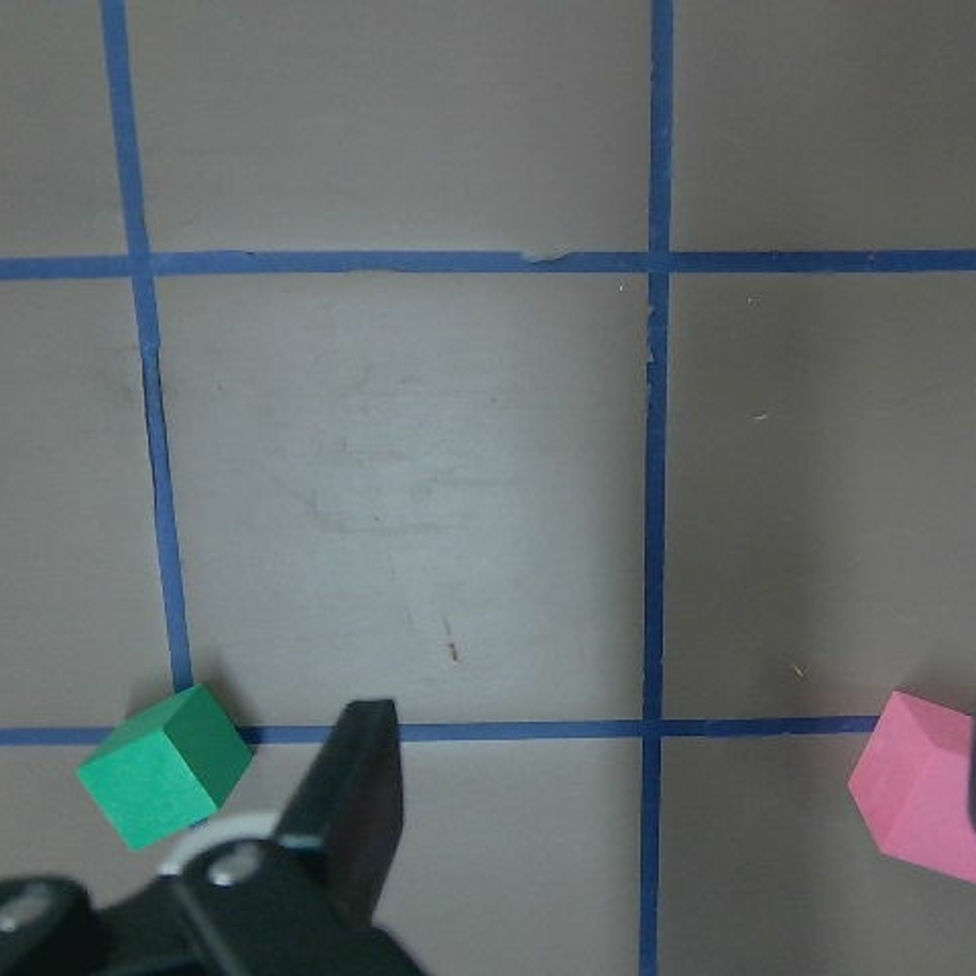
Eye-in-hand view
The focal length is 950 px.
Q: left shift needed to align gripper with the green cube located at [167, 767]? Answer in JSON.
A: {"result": true}
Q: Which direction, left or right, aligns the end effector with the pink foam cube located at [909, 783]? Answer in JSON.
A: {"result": "right"}
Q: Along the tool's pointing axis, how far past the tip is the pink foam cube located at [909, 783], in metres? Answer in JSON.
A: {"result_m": 0.264}
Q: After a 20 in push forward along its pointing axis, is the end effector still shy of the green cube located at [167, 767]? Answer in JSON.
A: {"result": false}
